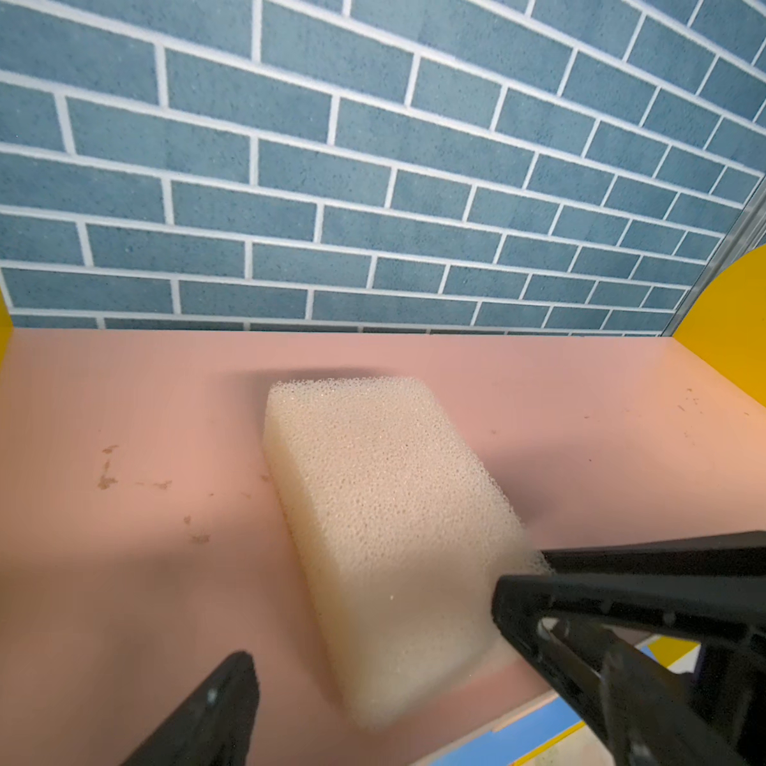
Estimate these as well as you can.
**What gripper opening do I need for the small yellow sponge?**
Best guess: 7.5 cm.

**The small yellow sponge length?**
10.8 cm or so.

